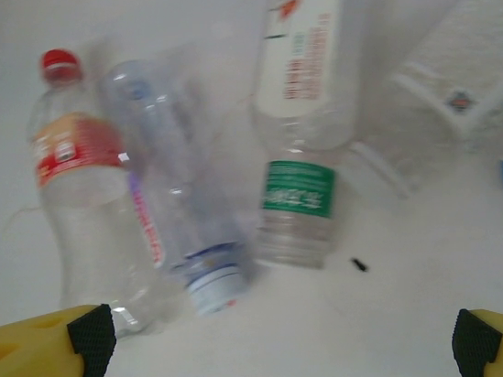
If every pixel's x were replaced by width minus x, which side would the bottle at (82, 176) land on, left or right?
right
Was the camera aimed too far right to have the bottle at (82, 176) centred?
yes
